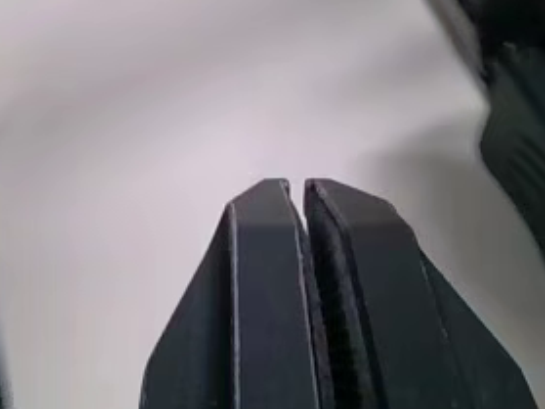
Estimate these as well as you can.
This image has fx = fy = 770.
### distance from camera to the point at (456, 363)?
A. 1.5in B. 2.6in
B.

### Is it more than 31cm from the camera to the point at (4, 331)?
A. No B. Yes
A.

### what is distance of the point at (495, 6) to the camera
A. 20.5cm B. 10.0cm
B.

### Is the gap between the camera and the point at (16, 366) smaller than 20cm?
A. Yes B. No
A.

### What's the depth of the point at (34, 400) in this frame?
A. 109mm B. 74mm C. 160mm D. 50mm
C.

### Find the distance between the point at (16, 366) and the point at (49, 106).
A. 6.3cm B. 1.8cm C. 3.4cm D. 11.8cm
A.

